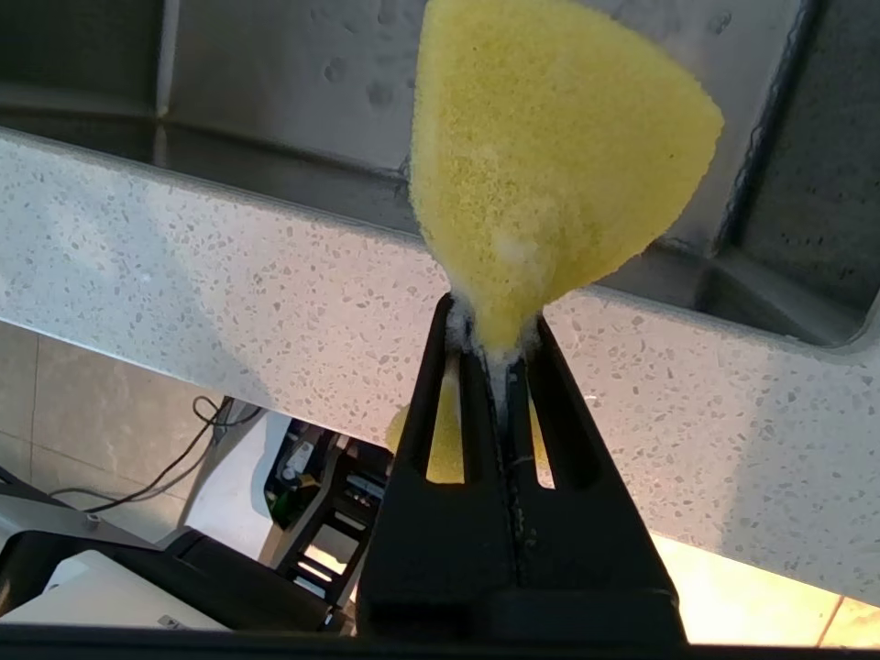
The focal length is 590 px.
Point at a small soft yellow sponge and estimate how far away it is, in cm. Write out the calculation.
Pixel: (568, 122)
Edges: (418, 217), (645, 40)
Apparent span = sqrt((645 - 418)^2 + (217 - 40)^2) = 288 px
Physical span ≈ 4.7 cm
Depth = focal length * physical span / apparent span = 590 * 4.7 / 288 = 9.6 cm
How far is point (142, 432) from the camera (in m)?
1.428
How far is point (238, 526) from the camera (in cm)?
111.1
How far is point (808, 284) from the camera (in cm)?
30.4
